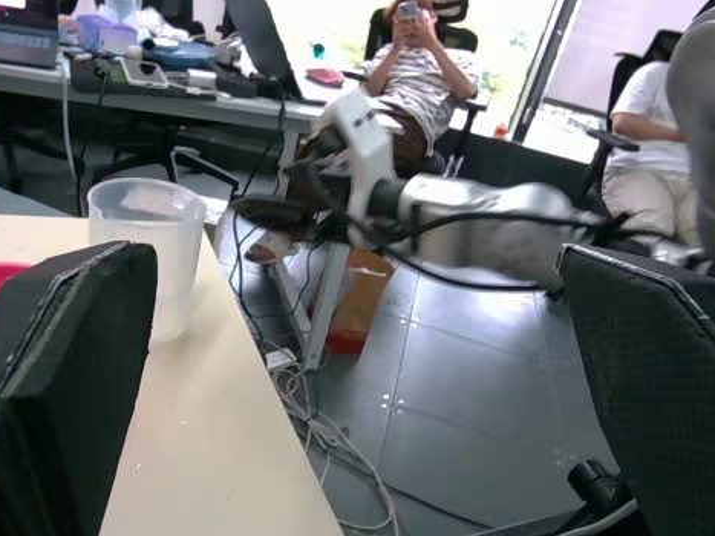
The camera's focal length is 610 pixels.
depth at point <159, 66> (millimetres) = 1249
point <284, 225>/point <109, 58> farther from lens = point <109, 58>
camera-to-point <447, 227> distance (millimetres) = 436
estimated 3D distance, point <284, 225> to point <377, 467> (millimetres) = 975
camera-to-point <91, 77> distance (millimetres) = 1098
point <104, 261> compared to point <377, 467>, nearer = point <104, 261>
